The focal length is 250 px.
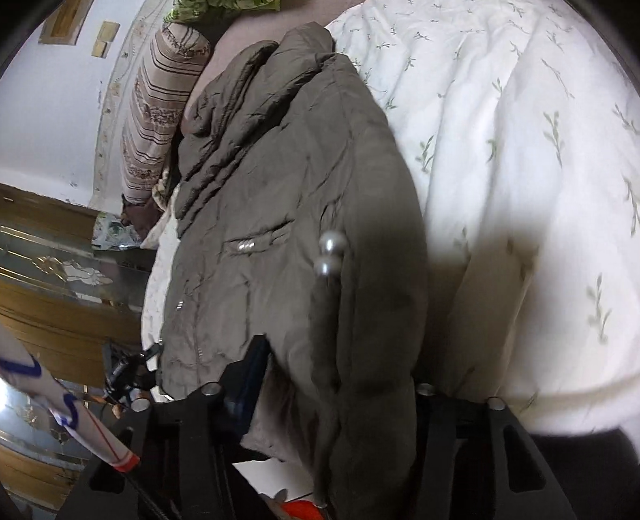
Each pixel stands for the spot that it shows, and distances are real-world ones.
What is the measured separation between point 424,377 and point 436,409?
0.096 feet

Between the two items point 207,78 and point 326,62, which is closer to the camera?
point 326,62

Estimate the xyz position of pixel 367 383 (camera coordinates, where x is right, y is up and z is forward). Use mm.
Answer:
(15, -38, 69)

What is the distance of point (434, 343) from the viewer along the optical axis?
3.62 inches

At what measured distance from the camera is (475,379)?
72mm

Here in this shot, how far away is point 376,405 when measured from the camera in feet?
0.212

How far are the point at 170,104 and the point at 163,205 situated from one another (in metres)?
0.436

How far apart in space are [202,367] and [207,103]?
1.267ft

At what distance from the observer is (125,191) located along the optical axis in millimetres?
814

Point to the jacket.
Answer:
(279, 159)

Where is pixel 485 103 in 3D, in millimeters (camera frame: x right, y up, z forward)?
(89, 86, 92)

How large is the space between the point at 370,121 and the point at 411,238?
0.240 ft

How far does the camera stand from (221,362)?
17.9 cm

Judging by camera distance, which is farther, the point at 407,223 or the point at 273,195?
the point at 273,195

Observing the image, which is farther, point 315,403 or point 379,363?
point 315,403

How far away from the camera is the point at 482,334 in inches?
2.91

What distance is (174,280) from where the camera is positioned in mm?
412

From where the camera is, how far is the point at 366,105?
12.6 centimetres
